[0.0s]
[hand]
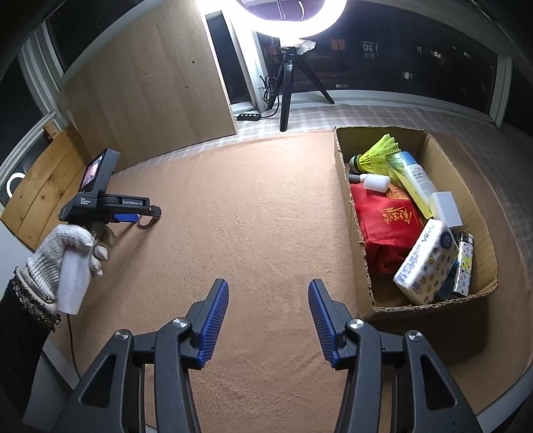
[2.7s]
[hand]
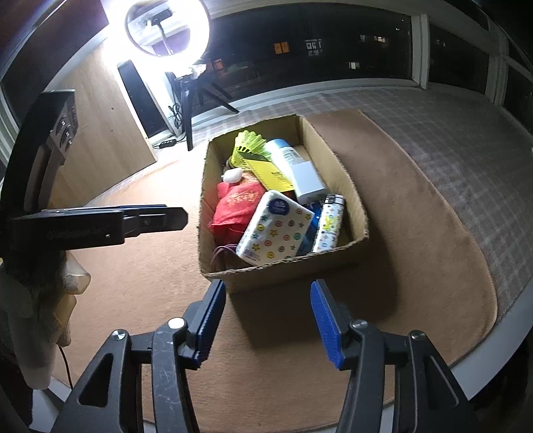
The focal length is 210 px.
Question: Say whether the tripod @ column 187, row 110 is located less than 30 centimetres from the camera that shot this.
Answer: No

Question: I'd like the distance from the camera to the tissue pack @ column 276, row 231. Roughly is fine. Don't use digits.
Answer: Nineteen centimetres

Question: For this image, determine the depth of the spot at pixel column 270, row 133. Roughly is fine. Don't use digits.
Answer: Thirty-three centimetres

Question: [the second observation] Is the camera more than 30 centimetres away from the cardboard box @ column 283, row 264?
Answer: No

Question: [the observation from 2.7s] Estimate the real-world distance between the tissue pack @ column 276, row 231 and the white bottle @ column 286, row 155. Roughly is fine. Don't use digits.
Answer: Fourteen centimetres

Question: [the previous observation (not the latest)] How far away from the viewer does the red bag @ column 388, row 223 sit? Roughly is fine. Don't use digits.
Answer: Seventeen centimetres

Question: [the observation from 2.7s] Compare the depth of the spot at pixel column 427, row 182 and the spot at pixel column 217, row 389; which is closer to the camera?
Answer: The spot at pixel column 217, row 389

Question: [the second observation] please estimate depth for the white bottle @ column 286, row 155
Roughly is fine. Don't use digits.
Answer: Twenty-eight centimetres

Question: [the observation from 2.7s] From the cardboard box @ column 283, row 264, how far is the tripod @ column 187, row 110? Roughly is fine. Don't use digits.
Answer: Forty-four centimetres

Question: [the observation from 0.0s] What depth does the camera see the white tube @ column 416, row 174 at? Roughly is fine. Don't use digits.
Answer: Twenty-one centimetres

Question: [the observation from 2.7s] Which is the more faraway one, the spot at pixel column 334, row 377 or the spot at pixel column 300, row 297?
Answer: The spot at pixel column 300, row 297

